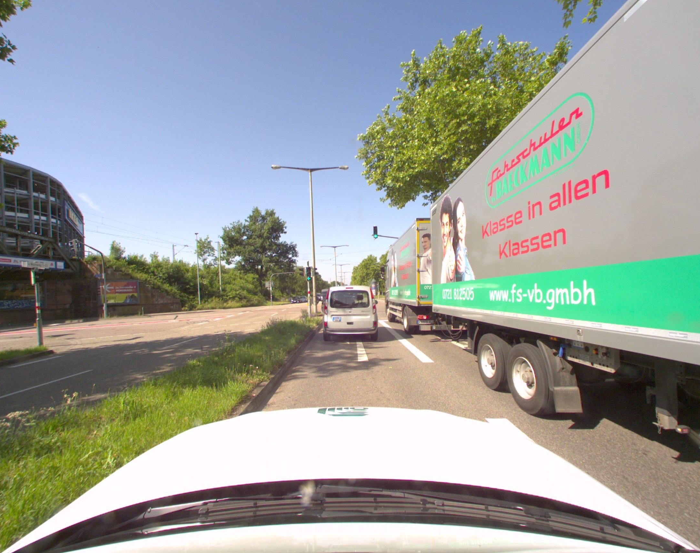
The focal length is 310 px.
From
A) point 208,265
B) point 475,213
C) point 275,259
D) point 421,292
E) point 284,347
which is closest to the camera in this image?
point 475,213

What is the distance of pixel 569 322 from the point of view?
10.1ft

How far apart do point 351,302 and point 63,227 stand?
91.7 meters

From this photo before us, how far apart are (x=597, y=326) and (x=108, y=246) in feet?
156

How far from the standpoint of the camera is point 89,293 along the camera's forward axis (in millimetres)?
33882

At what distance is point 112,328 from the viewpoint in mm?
19530

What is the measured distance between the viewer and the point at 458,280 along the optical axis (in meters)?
6.03

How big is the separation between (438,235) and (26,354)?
13.1m

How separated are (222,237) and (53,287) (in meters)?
36.5

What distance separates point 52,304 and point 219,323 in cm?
2617

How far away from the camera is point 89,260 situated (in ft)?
113

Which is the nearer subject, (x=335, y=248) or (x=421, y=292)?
(x=421, y=292)

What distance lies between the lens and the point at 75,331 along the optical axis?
19.2 meters

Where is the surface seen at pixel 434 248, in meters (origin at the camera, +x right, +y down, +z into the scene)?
(2.00, -0.66, 7.56)

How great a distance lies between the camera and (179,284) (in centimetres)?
4201

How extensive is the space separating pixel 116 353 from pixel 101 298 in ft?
105

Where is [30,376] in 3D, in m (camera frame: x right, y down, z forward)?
(-7.52, 2.32, 6.99)

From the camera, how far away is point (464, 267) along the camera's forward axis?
5689 millimetres

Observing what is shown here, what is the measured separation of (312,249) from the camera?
21539 mm

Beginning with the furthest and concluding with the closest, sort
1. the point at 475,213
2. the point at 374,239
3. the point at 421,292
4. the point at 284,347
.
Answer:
the point at 374,239
the point at 421,292
the point at 284,347
the point at 475,213

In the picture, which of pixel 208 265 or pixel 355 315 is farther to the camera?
pixel 208 265

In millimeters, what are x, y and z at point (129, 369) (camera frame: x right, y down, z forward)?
(-5106, 2130, 6961)

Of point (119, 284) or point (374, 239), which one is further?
point (119, 284)
